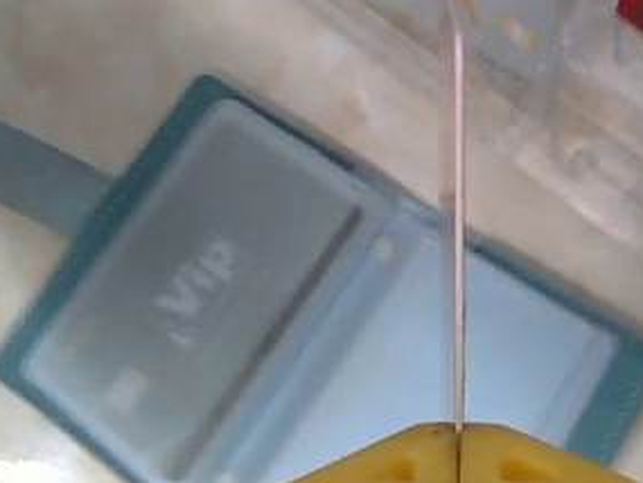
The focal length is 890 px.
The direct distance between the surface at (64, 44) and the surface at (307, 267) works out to 11.5 centimetres.
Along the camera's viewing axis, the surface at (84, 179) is 27.7 centimetres out.
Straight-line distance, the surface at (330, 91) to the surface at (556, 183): 7.3 centimetres.
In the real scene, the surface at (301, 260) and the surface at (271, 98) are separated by 5.5 centimetres, point to point.
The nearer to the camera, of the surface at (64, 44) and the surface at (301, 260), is the surface at (301, 260).
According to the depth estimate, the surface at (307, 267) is 24.4 centimetres from the camera.
